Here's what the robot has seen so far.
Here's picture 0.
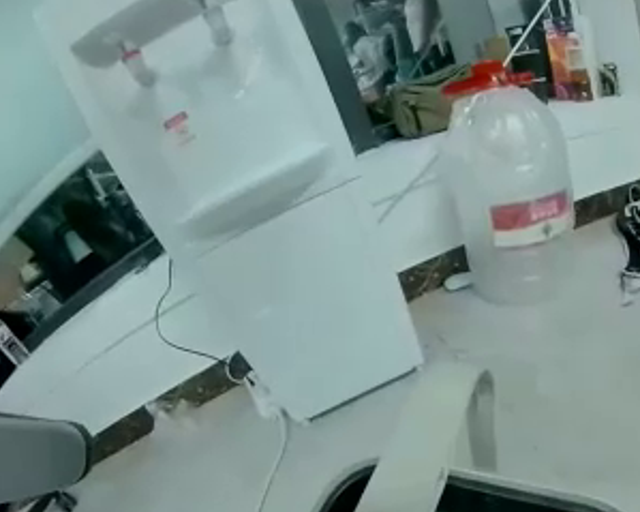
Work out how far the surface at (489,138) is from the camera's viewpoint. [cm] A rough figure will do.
Around 59 cm.

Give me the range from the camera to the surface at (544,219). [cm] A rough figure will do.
Depth: 59 cm.

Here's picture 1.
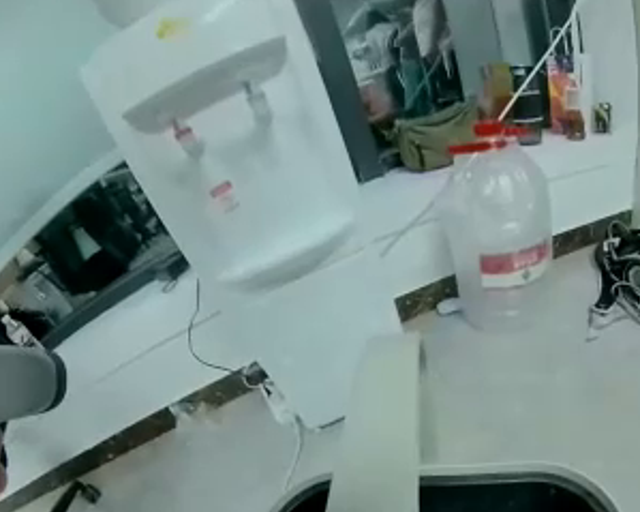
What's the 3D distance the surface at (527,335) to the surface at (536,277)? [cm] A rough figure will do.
Just about 17 cm.

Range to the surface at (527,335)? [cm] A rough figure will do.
I'd say 76 cm.

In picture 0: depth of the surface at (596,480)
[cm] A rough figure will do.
Close to 27 cm.

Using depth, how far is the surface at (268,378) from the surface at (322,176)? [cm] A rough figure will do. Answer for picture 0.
Approximately 36 cm.

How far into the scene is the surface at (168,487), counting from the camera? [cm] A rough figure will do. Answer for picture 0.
Around 62 cm.

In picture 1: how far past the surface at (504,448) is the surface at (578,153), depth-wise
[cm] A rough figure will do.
The surface at (578,153) sits 42 cm further back.

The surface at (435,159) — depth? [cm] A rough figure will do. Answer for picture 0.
It's roughly 80 cm from the lens.

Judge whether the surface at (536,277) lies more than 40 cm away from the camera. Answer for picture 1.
yes

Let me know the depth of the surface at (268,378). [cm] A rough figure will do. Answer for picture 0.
57 cm from the camera.

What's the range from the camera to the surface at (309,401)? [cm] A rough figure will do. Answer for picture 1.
I'd estimate 69 cm.

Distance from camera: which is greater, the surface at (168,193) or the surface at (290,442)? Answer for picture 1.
Farther: the surface at (290,442)

